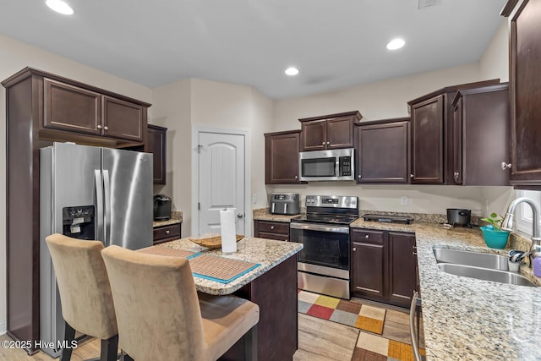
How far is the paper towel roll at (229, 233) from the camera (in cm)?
163.5
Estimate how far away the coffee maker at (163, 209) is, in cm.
327.3
